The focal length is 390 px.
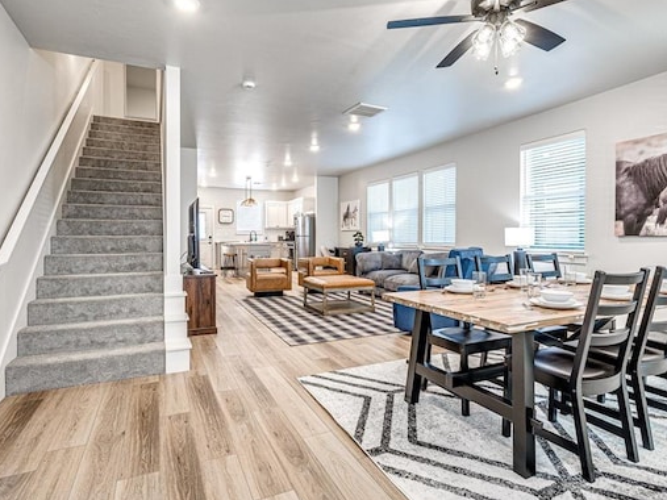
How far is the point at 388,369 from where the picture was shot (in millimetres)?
3285

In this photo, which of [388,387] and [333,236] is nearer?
[388,387]

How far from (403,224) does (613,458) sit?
616 centimetres

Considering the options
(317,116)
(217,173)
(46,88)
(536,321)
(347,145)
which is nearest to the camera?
(536,321)

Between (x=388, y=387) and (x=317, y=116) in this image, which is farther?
(x=317, y=116)

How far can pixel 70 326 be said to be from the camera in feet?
10.3

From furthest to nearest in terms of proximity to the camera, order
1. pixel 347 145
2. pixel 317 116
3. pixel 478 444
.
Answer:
pixel 347 145, pixel 317 116, pixel 478 444

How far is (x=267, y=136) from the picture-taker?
19.7 ft

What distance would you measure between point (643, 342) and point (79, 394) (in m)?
3.56

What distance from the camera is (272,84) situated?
12.9ft

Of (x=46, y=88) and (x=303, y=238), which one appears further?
(x=303, y=238)

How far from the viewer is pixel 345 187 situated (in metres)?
10.0

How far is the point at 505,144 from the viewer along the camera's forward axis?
213 inches

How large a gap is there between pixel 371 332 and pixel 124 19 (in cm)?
368

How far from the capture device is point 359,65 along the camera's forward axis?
347 cm

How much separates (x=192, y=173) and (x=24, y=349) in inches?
182

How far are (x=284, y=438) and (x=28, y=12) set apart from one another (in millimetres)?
3285

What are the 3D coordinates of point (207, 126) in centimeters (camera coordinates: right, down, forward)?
(-180, -176, 550)

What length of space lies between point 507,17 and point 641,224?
2996 millimetres

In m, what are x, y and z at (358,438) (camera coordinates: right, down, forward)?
(0.14, 1.05, 2.20)

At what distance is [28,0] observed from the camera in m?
2.50

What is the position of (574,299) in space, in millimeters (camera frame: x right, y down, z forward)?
(1351, 275, 2191)

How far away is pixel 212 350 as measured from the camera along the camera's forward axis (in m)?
3.83
